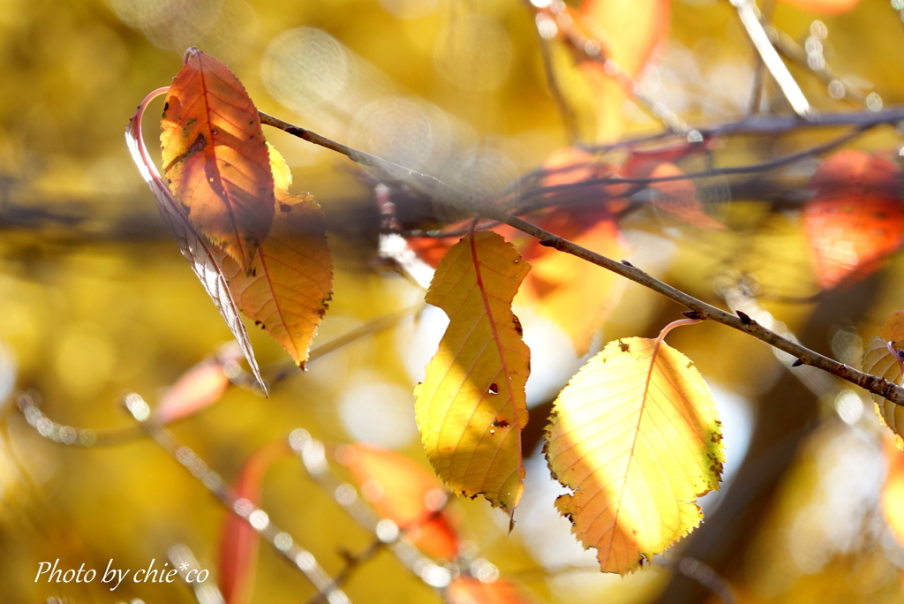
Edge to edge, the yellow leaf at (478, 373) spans 3.0 cm.
